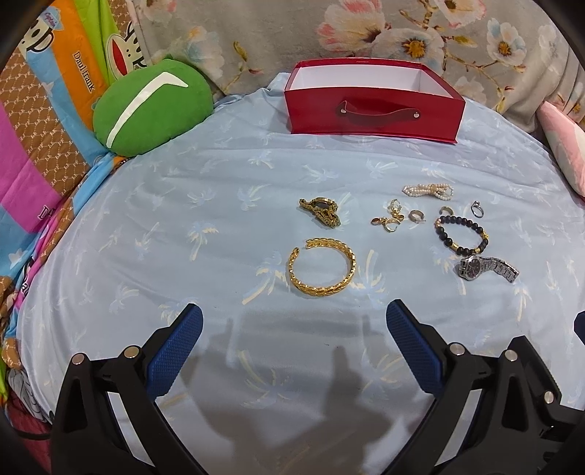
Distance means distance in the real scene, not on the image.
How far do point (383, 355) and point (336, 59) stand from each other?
1.972ft

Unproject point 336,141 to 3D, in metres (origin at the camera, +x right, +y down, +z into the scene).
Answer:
(0.073, -0.159, 0.348)

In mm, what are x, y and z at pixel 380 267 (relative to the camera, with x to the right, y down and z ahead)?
(78, 27, 189)

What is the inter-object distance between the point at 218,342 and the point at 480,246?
27.3cm

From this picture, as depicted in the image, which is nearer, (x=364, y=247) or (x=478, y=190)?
(x=364, y=247)

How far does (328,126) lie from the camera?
36.3 centimetres

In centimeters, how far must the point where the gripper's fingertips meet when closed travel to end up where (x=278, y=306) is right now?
5.3

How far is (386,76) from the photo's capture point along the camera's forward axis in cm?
43.4

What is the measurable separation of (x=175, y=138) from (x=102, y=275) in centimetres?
41.2

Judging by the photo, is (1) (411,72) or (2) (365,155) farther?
(1) (411,72)

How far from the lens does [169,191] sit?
0.315m

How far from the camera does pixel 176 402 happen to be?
0.125 meters

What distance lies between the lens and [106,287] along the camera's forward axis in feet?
0.670

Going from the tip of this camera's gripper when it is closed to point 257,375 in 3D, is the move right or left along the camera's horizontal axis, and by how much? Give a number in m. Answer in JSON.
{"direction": "left", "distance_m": 0.025}

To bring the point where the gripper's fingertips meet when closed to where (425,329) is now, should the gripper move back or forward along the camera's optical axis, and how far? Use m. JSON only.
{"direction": "back", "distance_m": 0.053}

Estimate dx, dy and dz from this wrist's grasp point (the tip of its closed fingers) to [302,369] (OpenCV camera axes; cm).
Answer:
(0.7, 6.0, 1.0)

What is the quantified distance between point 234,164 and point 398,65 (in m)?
0.483

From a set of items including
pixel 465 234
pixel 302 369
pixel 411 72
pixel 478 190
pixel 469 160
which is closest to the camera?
pixel 302 369

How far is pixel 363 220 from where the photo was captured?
22.7cm

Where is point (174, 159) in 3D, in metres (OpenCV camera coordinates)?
(-0.242, -0.159, 0.397)

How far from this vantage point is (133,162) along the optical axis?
43.7 cm

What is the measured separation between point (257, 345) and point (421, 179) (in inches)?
10.94

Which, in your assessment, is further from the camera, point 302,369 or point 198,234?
point 198,234

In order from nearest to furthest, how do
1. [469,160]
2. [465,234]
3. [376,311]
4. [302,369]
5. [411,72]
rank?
[302,369] → [376,311] → [465,234] → [469,160] → [411,72]

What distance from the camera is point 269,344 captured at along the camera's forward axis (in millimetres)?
157

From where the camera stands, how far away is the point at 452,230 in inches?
8.00

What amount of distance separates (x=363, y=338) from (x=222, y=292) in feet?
0.412
